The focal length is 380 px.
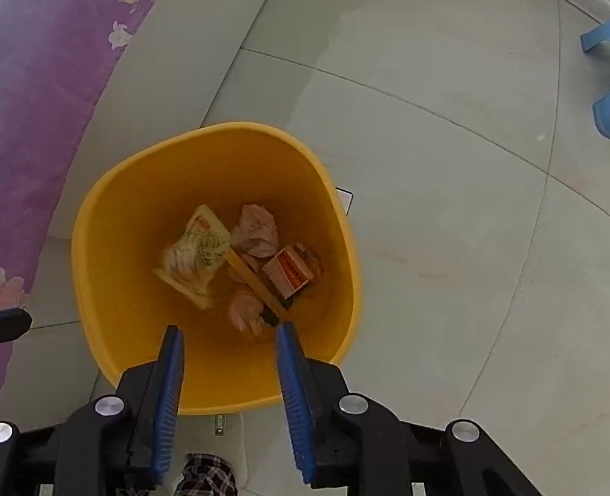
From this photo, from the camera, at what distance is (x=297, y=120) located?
0.646m

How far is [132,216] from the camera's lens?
326mm

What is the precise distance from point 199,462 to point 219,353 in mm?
269

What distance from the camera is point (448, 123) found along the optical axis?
2.065 feet

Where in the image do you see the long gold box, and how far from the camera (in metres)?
(257, 287), 0.447 metres

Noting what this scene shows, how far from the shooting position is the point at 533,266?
60.1 cm

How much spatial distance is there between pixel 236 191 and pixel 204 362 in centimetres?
19.3

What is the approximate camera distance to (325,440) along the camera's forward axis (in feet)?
0.249

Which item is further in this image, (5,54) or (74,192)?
(74,192)

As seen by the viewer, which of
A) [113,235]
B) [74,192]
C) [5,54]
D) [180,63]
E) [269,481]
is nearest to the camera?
[5,54]

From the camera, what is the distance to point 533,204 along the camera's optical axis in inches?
23.95

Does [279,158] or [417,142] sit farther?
[417,142]

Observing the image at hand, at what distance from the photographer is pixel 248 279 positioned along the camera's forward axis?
0.444 m

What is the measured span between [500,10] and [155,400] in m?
0.930

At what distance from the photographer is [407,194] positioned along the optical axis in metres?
0.626

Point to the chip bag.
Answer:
(195, 248)

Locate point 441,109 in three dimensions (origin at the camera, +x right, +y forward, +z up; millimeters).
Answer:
(261, 631, 248)

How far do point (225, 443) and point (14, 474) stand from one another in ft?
1.914

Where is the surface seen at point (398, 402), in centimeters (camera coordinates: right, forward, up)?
(17.0, 60.3, -26.3)
